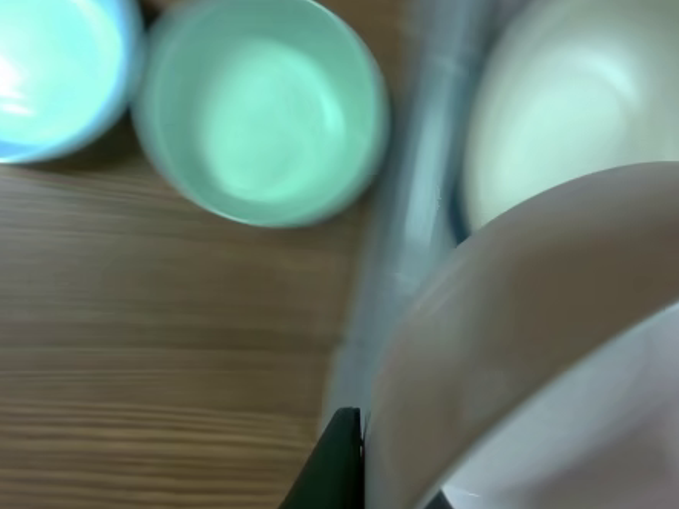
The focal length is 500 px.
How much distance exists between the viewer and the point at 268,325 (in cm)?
31.1

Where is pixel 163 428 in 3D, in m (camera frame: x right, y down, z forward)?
(-0.105, 0.104, 0.304)

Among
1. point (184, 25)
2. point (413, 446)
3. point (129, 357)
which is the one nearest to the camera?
point (413, 446)

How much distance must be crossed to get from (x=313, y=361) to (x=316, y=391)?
2.0cm

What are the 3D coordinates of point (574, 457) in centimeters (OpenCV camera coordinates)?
(5.5, 4.7, 11.2)

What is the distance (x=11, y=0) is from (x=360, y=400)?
11.81 inches

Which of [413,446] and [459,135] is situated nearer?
[413,446]

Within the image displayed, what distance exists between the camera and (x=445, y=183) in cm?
32.4

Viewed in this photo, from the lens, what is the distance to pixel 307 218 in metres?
0.311

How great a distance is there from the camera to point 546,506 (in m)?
0.111

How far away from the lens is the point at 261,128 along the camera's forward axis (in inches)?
11.76

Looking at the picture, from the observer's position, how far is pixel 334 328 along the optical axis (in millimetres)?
320

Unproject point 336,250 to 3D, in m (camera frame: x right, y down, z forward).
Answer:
(-0.001, -0.002, 0.315)

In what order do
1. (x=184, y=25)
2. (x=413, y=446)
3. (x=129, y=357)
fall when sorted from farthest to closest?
(x=129, y=357), (x=184, y=25), (x=413, y=446)

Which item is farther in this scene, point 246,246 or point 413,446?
point 246,246

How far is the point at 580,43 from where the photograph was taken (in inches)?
11.92

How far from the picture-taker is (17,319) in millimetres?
284

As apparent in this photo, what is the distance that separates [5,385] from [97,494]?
8.2 centimetres

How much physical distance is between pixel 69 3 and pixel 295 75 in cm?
12.3

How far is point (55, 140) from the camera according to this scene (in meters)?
0.277

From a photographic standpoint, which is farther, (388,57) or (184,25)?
(388,57)

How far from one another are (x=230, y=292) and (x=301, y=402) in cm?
8.4

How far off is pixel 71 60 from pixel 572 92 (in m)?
0.297
